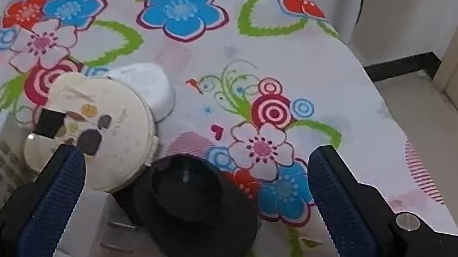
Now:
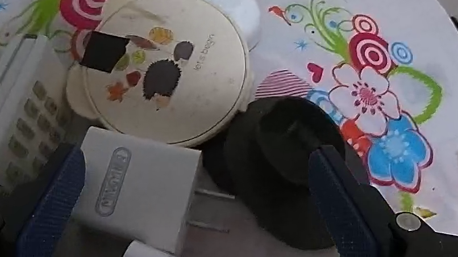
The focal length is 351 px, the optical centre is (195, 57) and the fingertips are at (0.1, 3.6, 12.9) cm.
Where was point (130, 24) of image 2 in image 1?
[68, 102]
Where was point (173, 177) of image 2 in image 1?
[89, 212]
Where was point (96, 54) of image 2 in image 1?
[44, 125]
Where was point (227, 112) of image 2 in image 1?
[134, 167]
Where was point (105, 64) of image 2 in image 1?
[50, 132]
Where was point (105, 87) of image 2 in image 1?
[50, 149]
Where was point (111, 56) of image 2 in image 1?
[54, 126]
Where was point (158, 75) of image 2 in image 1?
[86, 140]
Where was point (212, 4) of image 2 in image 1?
[127, 85]
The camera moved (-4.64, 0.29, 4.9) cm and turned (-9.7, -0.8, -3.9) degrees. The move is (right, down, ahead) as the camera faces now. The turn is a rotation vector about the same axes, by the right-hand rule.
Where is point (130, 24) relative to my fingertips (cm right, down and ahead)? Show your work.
Same point in image 1: (68, 102)
Lens distortion: too large to triangulate
Depth by eye: about 15.9 cm
Right of the camera = (x - centre x) * depth / focal length = (130 - 195) * 15.9 / 351 = -2.9 cm
Down from the camera = (y - centre y) * depth / focal length = (24 - 57) * 15.9 / 351 = -1.5 cm
Offset = (right, down, depth) - fingertips = (-2.9, -1.5, 15.9) - (0.1, 3.6, 12.9) = (-3.0, -5.1, 3.0) cm
Between the fingers? no
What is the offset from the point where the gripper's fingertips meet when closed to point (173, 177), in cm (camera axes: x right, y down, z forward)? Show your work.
Same point in image 1: (89, 212)
Lens distortion: too large to triangulate
Depth by eye: about 11.7 cm
Right of the camera: about -0.8 cm
Down from the camera: about 4.2 cm
Offset = (right, down, depth) - fingertips = (-0.8, 4.2, 11.7) - (0.1, 3.6, 12.9) = (-0.9, 0.6, -1.2) cm
Between the fingers? yes
